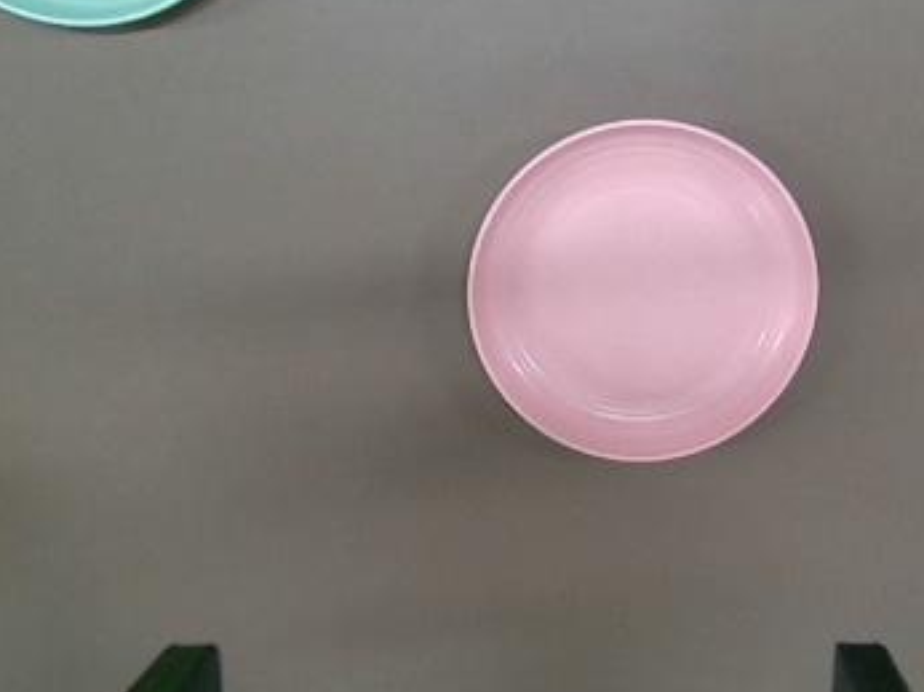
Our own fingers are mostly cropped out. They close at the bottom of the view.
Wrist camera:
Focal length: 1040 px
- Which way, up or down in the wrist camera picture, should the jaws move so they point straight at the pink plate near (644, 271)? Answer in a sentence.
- In the wrist camera image, pointing straight at the pink plate requires the gripper to move up.
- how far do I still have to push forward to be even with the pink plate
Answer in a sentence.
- For the fingertips to be even with the pink plate, the arm must advance 17.4 inches.
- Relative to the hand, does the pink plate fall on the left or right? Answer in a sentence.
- The side of the gripper that the pink plate is on is the right.
